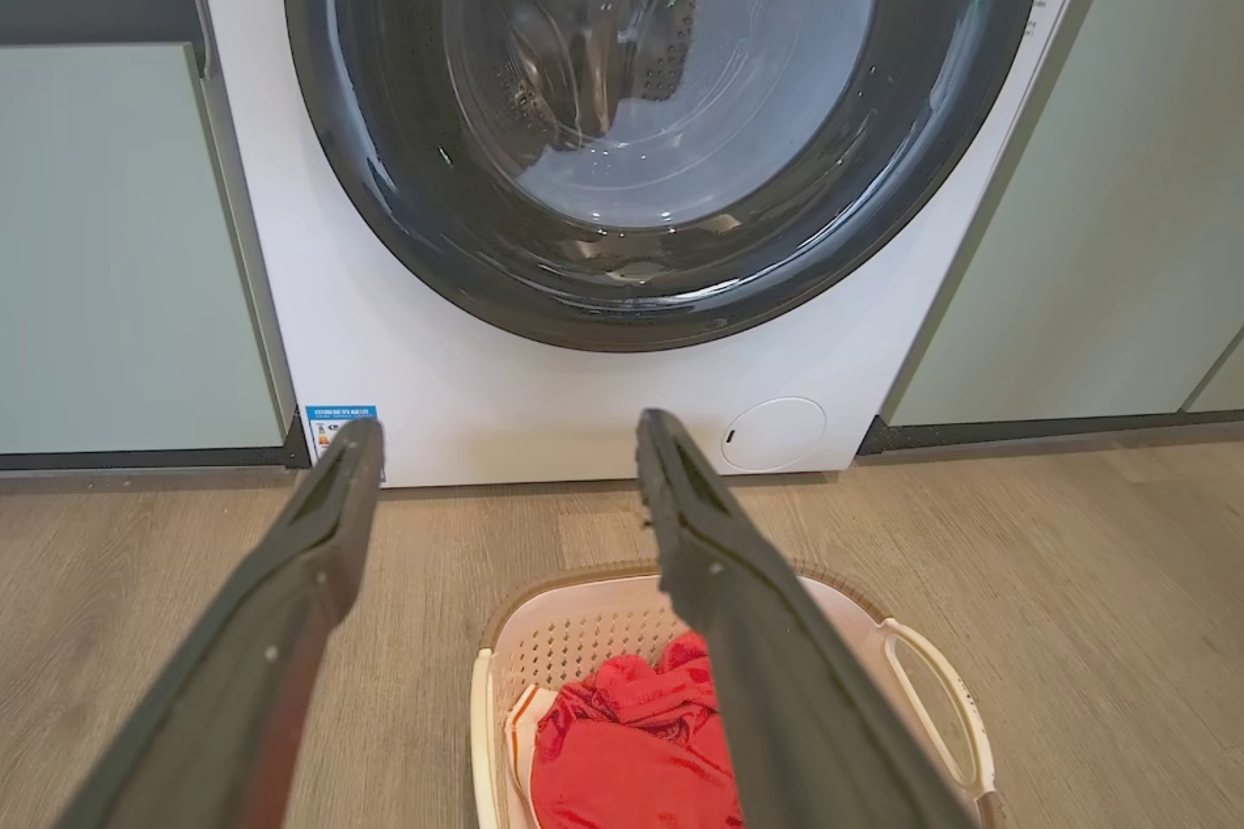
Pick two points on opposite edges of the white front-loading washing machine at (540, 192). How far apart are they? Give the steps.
True size: about 59.8 cm
Opposite edges: (250, 192), (982, 192)
Apparent size = 982 - 250 = 732 px
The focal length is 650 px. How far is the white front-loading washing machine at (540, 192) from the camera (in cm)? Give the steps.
Distance from the camera = focal length * true size / apparent size = 650 * 59.8 / 732 = 53.1 cm
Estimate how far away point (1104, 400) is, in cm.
74.3
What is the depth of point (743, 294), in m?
0.529
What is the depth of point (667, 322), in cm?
53.9
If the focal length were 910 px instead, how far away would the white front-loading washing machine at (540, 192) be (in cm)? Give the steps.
Distance from the camera = focal length * true size / apparent size = 910 * 59.8 / 732 = 74.3 cm
